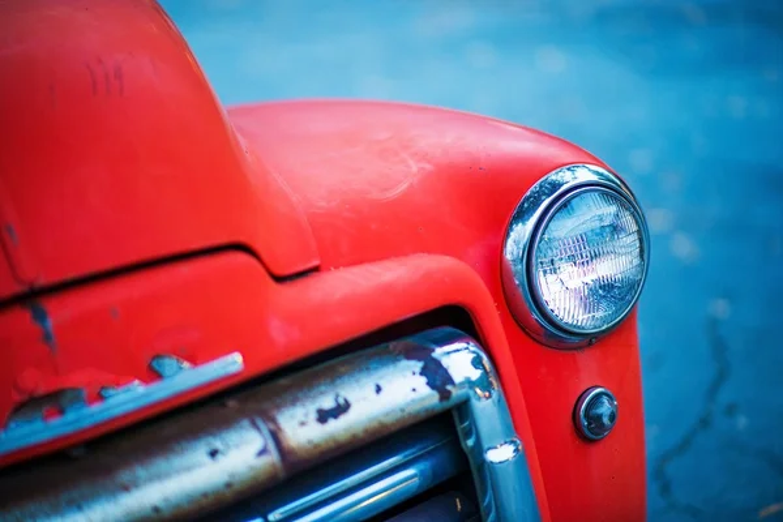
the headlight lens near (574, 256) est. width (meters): 0.21
